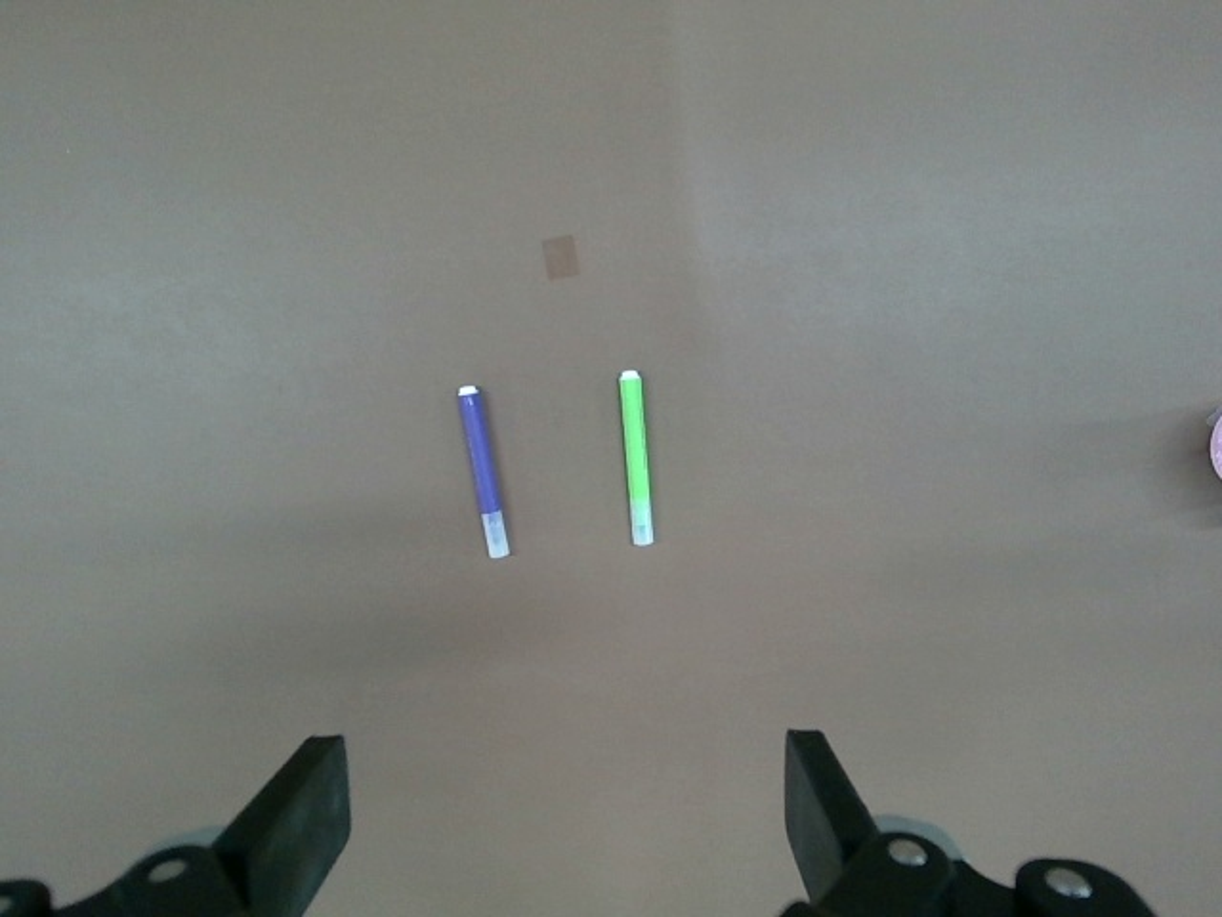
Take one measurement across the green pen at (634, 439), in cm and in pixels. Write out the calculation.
Physical size ≈ 13.2 cm
Opposite edges: (629, 371), (642, 544)
Apparent size = √((642 − 629)² + (544 − 371)²) = 173 px
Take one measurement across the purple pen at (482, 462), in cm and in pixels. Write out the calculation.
Physical size ≈ 13.2 cm
Opposite edges: (468, 387), (501, 556)
Apparent size = √((501 − 468)² + (556 − 387)²) = 172 px
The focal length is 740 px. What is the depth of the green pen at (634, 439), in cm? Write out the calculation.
Depth = focal length × physical size / apparent size = 740 × 13.2 / 173 = 56.5 cm
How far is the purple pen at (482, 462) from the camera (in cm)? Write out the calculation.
Depth = focal length × physical size / apparent size = 740 × 13.2 / 172 = 56.8 cm
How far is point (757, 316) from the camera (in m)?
0.552
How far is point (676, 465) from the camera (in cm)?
56.7
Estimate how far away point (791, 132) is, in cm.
53.5
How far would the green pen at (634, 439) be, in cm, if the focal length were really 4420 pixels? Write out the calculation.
Depth = focal length × physical size / apparent size = 4420 × 13.2 / 173 = 337.2 cm
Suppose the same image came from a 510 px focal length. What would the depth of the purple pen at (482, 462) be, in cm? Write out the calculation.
Depth = focal length × physical size / apparent size = 510 × 13.2 / 172 = 39.1 cm
